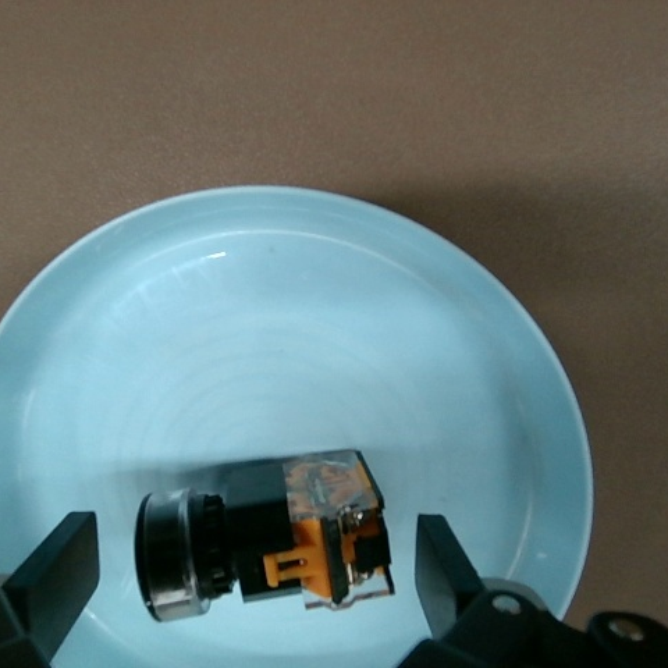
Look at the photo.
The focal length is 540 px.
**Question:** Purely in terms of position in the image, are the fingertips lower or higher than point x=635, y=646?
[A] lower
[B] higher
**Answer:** B

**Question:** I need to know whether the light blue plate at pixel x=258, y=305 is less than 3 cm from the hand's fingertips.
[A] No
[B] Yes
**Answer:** A

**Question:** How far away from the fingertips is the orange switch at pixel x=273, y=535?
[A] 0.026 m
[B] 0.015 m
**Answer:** A

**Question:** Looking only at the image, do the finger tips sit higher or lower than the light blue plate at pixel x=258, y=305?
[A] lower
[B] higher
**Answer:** A

